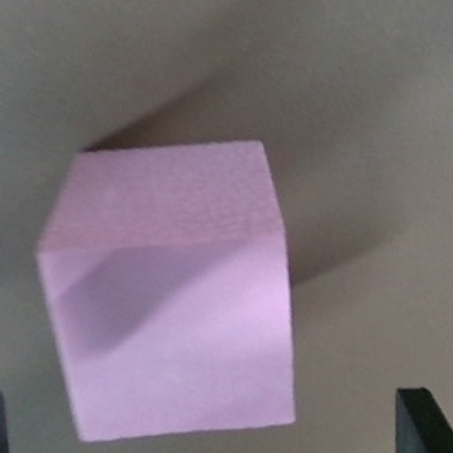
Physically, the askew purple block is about 80 mm in length.
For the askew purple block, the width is 56 mm.
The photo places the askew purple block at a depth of 149 mm.
